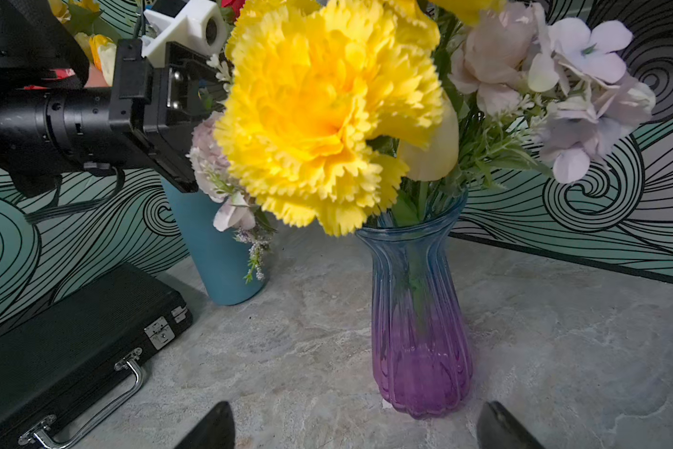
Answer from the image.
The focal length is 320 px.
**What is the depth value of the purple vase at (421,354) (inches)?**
11.5 inches

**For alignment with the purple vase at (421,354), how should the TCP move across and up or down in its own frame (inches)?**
2.4 inches right, 5.2 inches down

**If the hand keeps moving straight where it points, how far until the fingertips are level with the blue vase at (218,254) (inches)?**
14.4 inches

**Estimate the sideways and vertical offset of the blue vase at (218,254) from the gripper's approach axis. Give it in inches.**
8.2 inches left, 6.0 inches down

